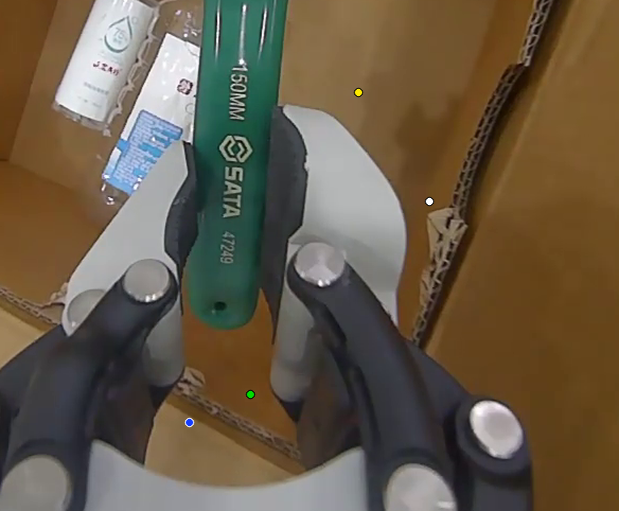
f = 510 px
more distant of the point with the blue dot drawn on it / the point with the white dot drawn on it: point with the white dot drawn on it
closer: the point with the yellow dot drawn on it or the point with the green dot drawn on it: point with the green dot drawn on it
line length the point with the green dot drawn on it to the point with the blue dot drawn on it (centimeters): 2.7
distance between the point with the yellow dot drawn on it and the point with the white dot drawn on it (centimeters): 8.3
